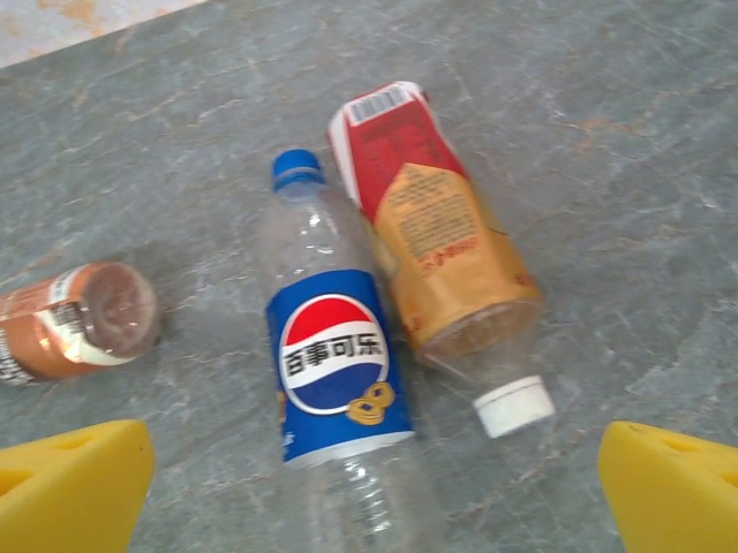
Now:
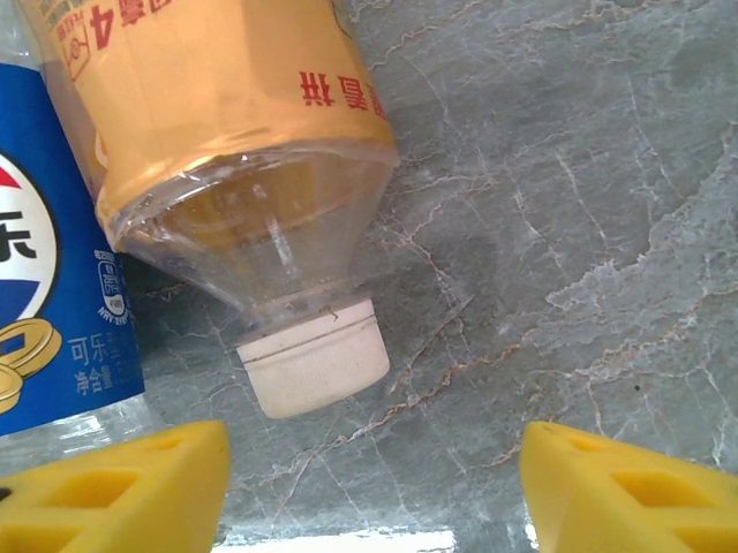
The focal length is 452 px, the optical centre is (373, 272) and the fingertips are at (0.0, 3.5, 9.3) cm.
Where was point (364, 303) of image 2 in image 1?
[535, 376]
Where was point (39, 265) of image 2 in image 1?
[383, 357]
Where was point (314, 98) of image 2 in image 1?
[520, 282]
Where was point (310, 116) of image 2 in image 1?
[521, 289]
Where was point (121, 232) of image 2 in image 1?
[438, 338]
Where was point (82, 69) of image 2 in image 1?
[429, 273]
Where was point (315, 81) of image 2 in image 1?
[519, 276]
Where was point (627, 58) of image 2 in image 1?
[642, 263]
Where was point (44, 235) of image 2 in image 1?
[383, 344]
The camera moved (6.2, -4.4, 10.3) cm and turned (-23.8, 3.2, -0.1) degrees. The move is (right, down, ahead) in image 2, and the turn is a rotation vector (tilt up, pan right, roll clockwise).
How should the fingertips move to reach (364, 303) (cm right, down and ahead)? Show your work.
In image 1: (535, 376)
Lens distortion: small
With the camera's turn undone = (535, 376) rotated by (23.8, -3.2, 0.1) degrees = (506, 185)
Parallax in x = 506 - 364 = 142 px
Pixels from centre = 506 - 373 = 133 px
Depth = (focal length * move right - pixels from centre * move ahead) / parallax = (452 * 6.2 - 133 * 10.3) / 142 = (2802.4 - 1369.9) / 142 = 1432.5 / 142 = 10.1 cm
Right of the camera = (x - centre x) * depth / focal length = (364 - 373) * 10.1 / 452 = -0.2 cm
Down from the camera = (y - centre y) * depth / focal length = (303 - 272) * 10.1 / 452 = 0.7 cm
From the fingertips = (right, down, depth) - fingertips = (-0.2, 0.7, 10.1) - (0.0, 3.5, 9.3) = (-0.2, -2.8, 0.8) cm
Between the fingers? no
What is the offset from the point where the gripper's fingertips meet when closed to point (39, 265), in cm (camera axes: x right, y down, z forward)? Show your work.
In image 1: (383, 357)
Lens distortion: small
With the camera's turn undone = (383, 357) rotated by (23.8, -3.2, 0.1) degrees = (357, 166)
Parallax in x = 357 - 39 = 318 px
Pixels from centre = 357 - 373 = -16 px
Depth = (focal length * move right - pixels from centre * move ahead) / parallax = (452 * 6.2 - (-16) * 10.3) / 318 = (2802.4 - (-164.8)) / 318 = 2967.2 / 318 = 9.3 cm
Right of the camera = (x - centre x) * depth / focal length = (39 - 373) * 9.3 / 452 = -6.9 cm
Down from the camera = (y - centre y) * depth / focal length = (265 - 272) * 9.3 / 452 = -0.1 cm
From the fingertips = (right, down, depth) - fingertips = (-6.9, -0.1, 9.3) - (0.0, 3.5, 9.3) = (-6.9, -3.6, 0.0) cm
Between the fingers? no
